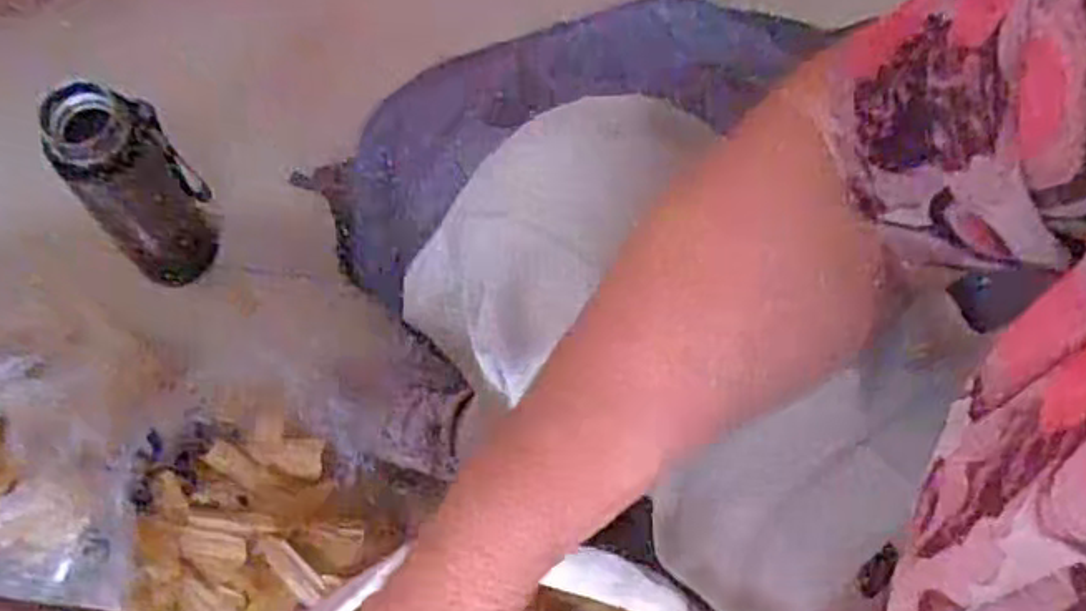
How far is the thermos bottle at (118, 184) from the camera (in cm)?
80.0
